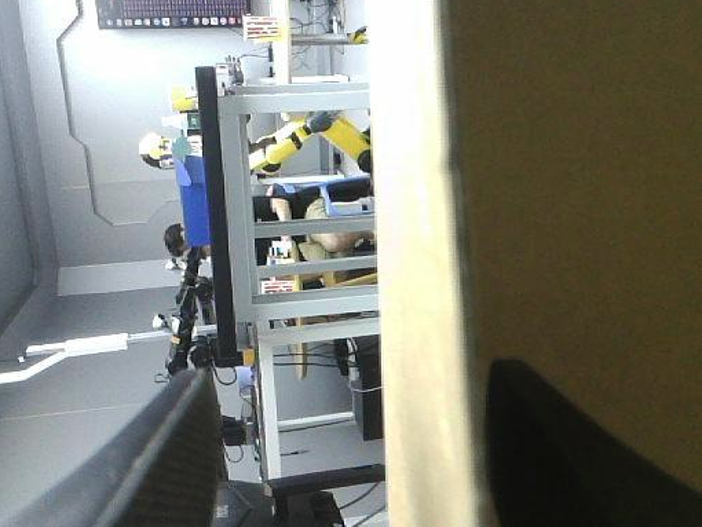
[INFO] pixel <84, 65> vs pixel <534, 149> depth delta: 14.2 feet
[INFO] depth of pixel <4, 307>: 14.8 feet
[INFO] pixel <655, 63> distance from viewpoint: 0.4 feet
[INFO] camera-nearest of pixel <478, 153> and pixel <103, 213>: pixel <478, 153>
